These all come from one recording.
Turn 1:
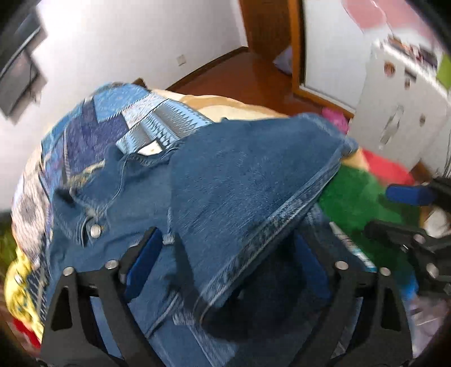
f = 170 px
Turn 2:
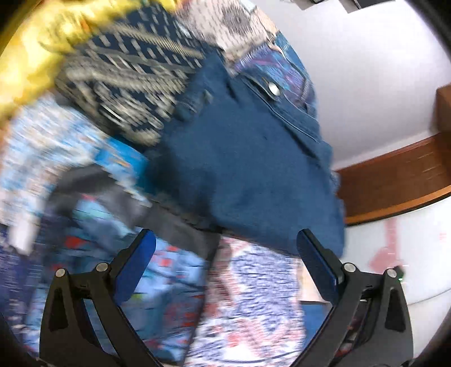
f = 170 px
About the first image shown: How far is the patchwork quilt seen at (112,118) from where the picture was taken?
40.4 cm

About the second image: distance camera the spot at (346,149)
175.0 cm

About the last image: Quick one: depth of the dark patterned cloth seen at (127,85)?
14.1 cm

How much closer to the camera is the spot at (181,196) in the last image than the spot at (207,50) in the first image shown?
121.4 cm

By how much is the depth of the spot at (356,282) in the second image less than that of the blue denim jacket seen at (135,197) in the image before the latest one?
15.1 cm

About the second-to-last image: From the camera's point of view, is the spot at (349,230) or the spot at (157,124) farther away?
The spot at (157,124)

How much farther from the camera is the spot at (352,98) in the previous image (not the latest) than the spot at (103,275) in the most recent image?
66.7 cm

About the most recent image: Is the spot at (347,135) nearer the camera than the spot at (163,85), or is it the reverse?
The spot at (163,85)

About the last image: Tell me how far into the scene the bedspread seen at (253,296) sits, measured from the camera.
15.1 cm

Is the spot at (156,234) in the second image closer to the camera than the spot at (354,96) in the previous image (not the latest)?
Yes

